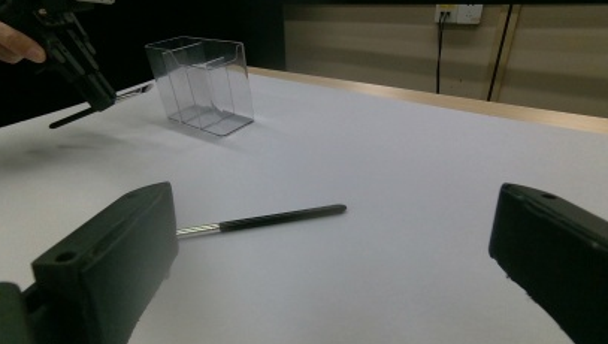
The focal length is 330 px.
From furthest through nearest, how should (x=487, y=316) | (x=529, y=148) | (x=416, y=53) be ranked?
(x=416, y=53) > (x=529, y=148) > (x=487, y=316)

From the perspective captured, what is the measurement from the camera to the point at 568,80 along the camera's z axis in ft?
3.958

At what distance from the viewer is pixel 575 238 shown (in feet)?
0.214

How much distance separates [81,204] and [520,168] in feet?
1.351

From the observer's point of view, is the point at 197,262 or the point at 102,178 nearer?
the point at 197,262

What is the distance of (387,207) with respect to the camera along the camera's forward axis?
0.267 metres

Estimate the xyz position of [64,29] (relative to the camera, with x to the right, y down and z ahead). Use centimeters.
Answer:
(-26.3, -15.7, 35.3)

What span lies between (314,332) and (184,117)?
339mm

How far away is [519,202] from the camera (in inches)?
3.18

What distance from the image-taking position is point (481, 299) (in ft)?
0.625

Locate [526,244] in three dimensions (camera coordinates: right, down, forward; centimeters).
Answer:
(5.4, 1.8, 7.9)

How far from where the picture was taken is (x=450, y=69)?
55.50 inches

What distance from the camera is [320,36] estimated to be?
5.467 feet

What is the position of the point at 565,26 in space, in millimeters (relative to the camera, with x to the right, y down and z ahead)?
(921, -514, 1142)

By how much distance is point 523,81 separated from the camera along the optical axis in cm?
128.9

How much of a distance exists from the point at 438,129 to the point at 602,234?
33.2 cm

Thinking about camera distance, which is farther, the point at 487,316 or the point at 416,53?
the point at 416,53

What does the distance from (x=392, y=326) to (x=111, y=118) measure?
47.7 cm

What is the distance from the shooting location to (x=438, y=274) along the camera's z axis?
0.683ft

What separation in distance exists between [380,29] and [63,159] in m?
1.425

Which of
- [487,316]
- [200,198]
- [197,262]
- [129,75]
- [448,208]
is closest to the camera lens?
[487,316]

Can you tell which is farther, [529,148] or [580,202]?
[529,148]

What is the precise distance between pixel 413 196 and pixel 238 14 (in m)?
1.156
